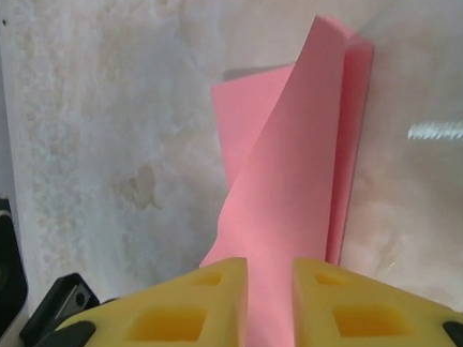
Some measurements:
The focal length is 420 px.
The pink-red paper @ [290, 119] is located 0.05 metres from the end effector's fingertips.
